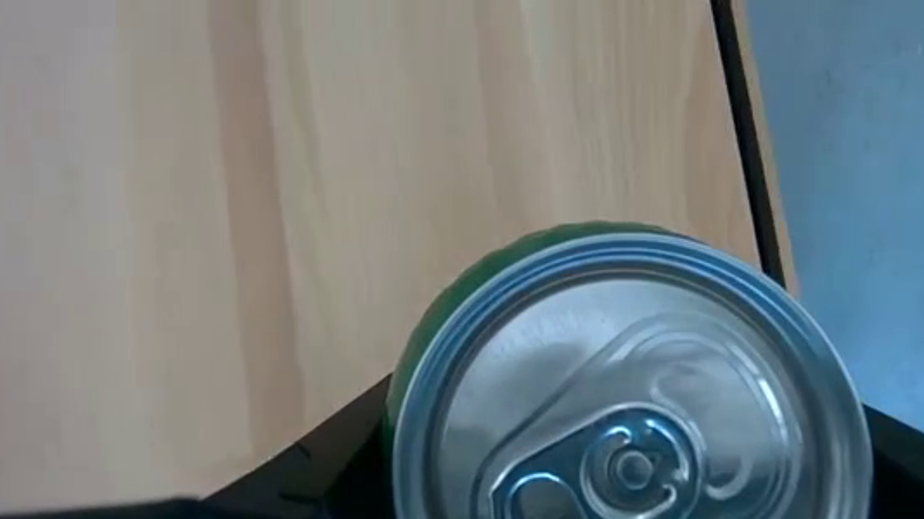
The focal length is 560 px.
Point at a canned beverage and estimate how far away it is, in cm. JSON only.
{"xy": [632, 464], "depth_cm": 6.8}
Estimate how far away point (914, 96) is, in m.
1.174
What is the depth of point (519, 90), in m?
0.242
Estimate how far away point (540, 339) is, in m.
0.071
